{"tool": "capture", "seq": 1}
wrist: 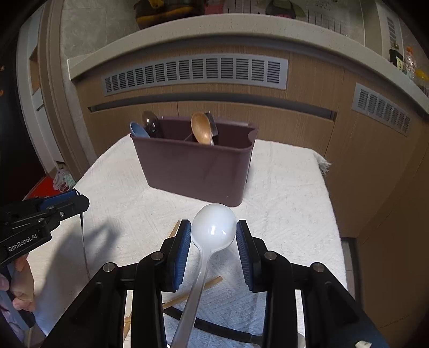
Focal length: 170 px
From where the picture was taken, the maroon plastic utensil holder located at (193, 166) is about 22.5 centimetres away.
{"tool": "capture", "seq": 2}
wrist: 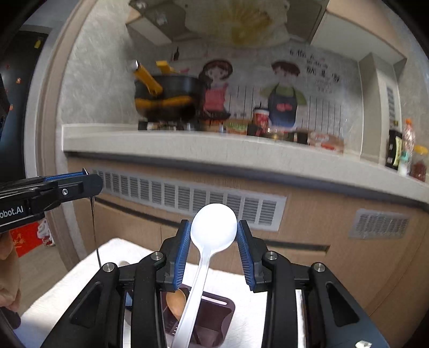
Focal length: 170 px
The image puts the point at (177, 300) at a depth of 19.5 centimetres.
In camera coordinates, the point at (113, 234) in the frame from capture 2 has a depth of 48.7 centimetres.
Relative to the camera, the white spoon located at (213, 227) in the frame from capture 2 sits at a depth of 12.0 centimetres.
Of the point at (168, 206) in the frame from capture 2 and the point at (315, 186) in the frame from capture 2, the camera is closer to the point at (315, 186) in the frame from capture 2.
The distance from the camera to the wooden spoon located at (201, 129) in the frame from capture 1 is 24.6 centimetres.
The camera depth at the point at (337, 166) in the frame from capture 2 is 25.1 centimetres.
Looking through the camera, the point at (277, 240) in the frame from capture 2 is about 34.1 centimetres away.
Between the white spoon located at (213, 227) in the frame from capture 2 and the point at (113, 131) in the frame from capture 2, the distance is 84.0 centimetres.
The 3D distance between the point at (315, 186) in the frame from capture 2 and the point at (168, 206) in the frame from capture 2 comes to 34.1 centimetres.
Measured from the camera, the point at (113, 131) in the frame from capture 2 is 71.2 centimetres away.
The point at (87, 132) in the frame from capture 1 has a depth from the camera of 58.6 centimetres.
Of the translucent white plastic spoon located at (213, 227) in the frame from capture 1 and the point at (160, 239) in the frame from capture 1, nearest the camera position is the translucent white plastic spoon located at (213, 227) in the frame from capture 1.
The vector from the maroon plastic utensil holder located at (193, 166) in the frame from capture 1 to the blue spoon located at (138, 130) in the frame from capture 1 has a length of 11.4 centimetres.
